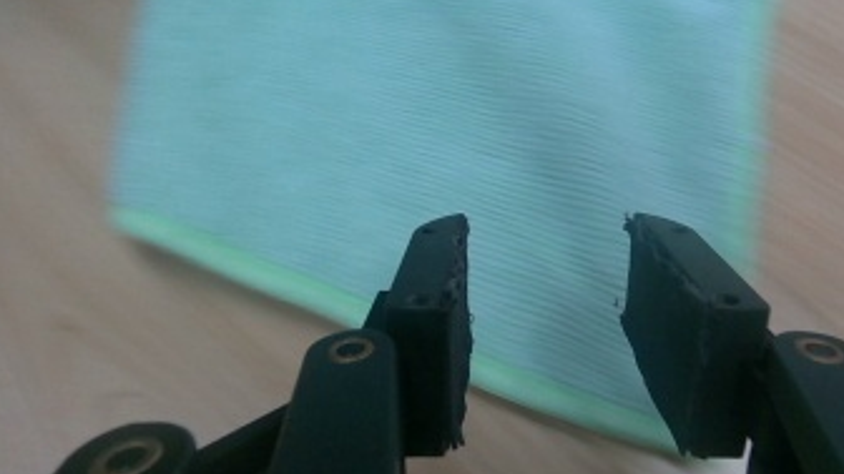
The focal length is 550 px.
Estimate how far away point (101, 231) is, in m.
0.162
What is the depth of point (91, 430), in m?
0.137
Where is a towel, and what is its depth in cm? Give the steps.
Location: (393, 79)
Edges: (119, 132), (759, 191)
Size in pixels = sqrt((759 - 119)^2 + (191 - 132)^2) = 643 px
Physical size: about 19.8 cm
Distance = focal length * physical size / size in pixels = 550 * 19.8 / 643 = 16.9 cm
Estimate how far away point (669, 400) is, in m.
0.084
